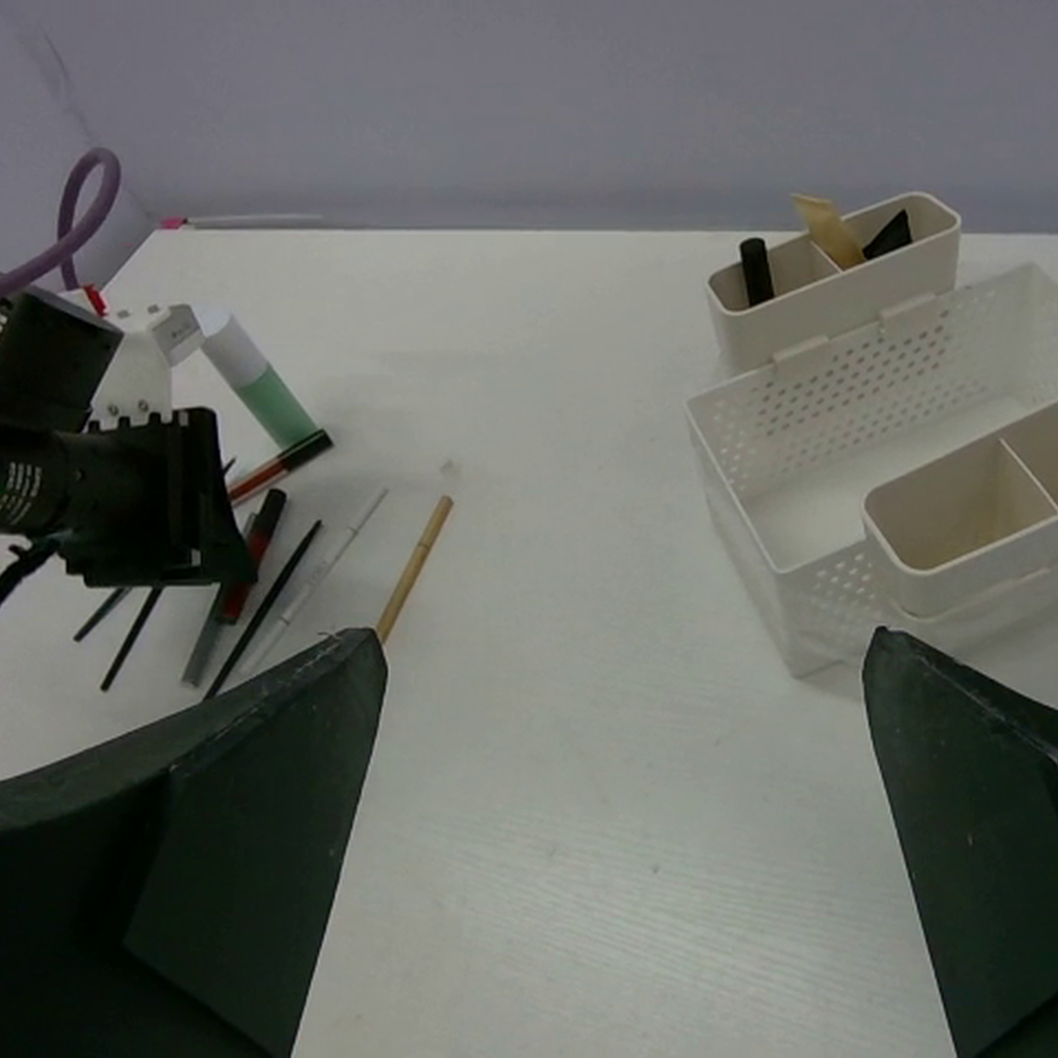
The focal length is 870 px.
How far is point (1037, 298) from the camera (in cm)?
45.2
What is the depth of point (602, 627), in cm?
49.1
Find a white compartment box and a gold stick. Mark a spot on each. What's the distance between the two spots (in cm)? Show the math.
White compartment box: pixel (907, 417), depth ≈ 50.1 cm
Gold stick: pixel (441, 508), depth ≈ 56.9 cm
Offset across the image ≈ 28.7 cm
Depth offset = 56.9 - 50.1 = 6.8 cm
Total distance = sqrt(offset across the image^2 + depth offset^2) = sqrt(28.7^2 + 6.8^2) = 29.5 cm
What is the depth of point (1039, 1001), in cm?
8.5
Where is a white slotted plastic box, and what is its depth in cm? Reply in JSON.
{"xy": [799, 435], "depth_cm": 48.7}
